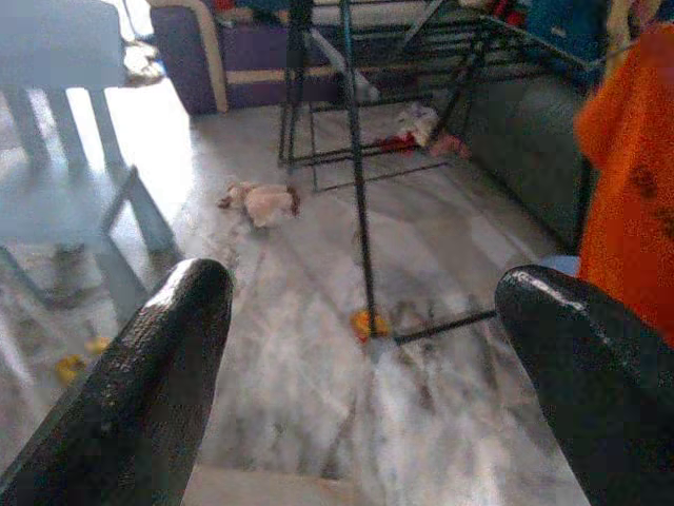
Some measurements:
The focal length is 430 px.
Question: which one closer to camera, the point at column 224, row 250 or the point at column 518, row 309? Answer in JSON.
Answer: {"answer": "point at column 518, row 309"}

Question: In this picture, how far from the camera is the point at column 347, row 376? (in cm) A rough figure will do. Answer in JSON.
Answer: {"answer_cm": 91}

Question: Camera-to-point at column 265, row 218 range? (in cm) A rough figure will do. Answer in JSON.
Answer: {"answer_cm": 122}

